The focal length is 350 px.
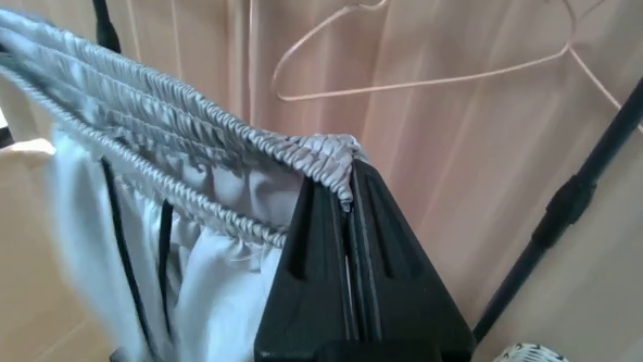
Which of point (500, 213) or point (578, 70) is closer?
point (578, 70)

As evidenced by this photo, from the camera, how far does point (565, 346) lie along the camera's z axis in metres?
0.837

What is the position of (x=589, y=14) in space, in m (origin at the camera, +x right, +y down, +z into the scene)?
(0.386, -0.239, 0.504)

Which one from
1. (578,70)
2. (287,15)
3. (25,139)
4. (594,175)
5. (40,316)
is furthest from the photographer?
(25,139)

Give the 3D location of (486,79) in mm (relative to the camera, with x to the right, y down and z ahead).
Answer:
(285, -175, 605)

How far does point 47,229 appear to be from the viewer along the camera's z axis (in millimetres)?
1267

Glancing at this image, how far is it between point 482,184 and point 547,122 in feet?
0.537

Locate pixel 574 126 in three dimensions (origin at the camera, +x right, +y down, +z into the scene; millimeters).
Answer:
(427, -92, 591)

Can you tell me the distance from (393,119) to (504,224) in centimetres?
32.8

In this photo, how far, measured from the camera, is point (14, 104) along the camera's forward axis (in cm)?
146.0

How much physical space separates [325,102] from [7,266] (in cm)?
121.3

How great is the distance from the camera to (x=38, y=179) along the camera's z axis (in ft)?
4.860

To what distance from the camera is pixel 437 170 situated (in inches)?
29.24

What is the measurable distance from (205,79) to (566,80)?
74.1 centimetres

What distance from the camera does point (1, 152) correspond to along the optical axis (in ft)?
5.215

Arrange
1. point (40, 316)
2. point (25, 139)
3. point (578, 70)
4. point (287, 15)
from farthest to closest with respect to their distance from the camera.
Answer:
point (25, 139) > point (40, 316) > point (287, 15) > point (578, 70)

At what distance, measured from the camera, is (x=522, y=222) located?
72.4 cm

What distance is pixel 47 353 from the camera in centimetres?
93.2

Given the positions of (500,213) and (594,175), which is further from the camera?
(500,213)

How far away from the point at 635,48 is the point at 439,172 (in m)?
0.357

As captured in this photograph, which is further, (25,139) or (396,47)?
(25,139)

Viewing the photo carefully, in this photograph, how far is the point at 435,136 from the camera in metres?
0.705

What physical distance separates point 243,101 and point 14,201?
1207 mm
